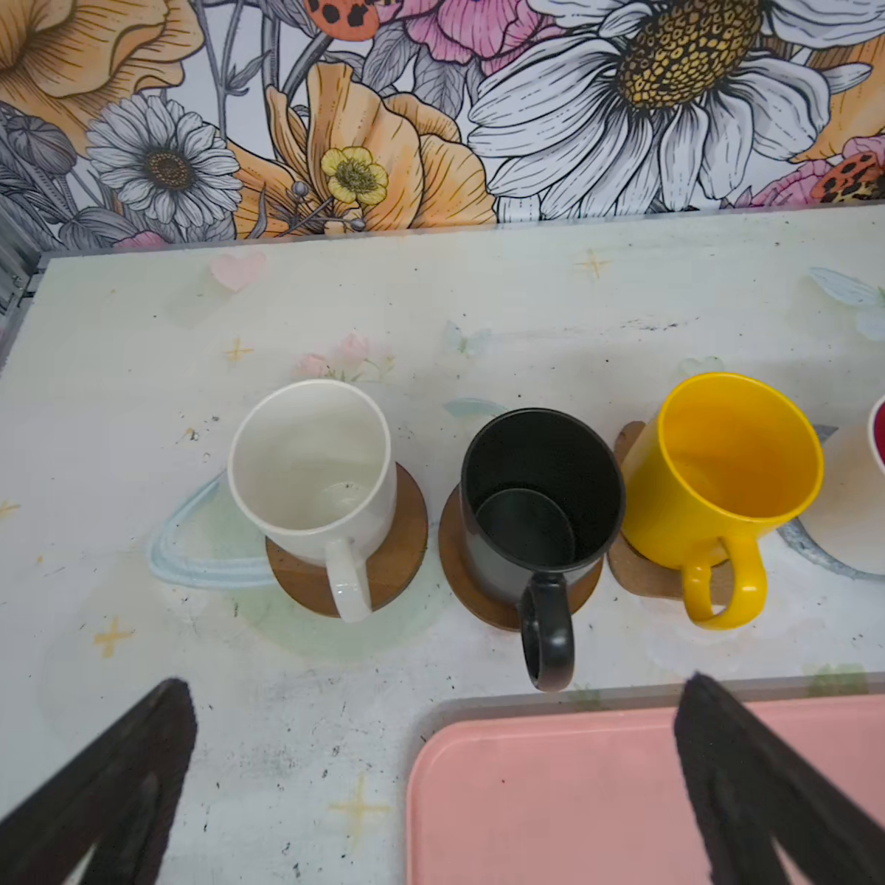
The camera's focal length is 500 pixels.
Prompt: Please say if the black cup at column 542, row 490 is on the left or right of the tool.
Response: right

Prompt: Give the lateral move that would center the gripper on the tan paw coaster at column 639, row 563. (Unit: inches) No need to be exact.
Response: right: 5

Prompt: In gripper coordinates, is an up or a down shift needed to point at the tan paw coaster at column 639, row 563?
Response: down

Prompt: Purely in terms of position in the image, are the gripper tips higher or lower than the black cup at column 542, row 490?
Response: lower

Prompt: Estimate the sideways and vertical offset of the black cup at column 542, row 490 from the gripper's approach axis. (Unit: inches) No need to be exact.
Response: right: 3, down: 4

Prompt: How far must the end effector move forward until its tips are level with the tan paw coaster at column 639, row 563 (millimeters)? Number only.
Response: 188

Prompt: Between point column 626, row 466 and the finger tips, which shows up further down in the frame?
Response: the finger tips

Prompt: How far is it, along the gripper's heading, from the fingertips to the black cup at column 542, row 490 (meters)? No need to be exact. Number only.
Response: 0.21

